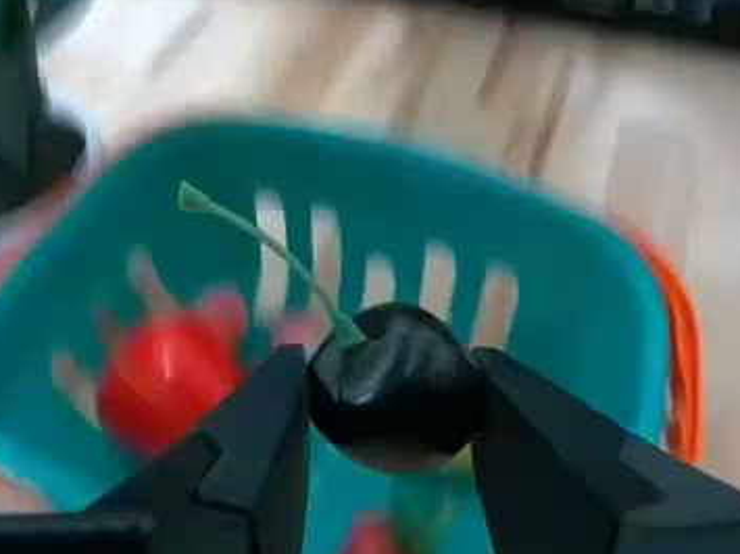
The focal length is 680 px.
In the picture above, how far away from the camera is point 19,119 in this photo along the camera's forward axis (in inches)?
10.30

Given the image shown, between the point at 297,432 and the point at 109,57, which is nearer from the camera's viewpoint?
the point at 297,432

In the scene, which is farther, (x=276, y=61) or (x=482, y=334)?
(x=276, y=61)

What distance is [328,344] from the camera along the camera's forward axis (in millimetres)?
100

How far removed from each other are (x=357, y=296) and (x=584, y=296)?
0.341 ft

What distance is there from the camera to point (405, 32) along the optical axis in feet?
1.534

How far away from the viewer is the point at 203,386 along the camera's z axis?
25.7 centimetres

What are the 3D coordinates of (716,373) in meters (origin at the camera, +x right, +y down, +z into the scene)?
(0.154, 0.043, 0.312)

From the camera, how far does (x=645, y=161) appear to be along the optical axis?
0.391m

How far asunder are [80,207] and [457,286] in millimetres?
156

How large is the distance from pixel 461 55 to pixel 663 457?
417 millimetres

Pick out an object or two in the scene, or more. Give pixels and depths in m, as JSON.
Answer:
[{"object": "basket", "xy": [568, 303], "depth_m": 0.257}, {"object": "dark cherry", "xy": [395, 388], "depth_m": 0.092}]

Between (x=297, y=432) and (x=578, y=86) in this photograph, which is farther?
(x=578, y=86)

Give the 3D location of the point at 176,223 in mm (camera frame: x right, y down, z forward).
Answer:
(-87, -24, 297)

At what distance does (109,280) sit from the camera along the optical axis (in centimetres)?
28.1

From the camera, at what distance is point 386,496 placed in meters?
0.275

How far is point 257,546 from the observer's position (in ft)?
0.203

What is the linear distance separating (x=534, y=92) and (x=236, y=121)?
9.03 inches
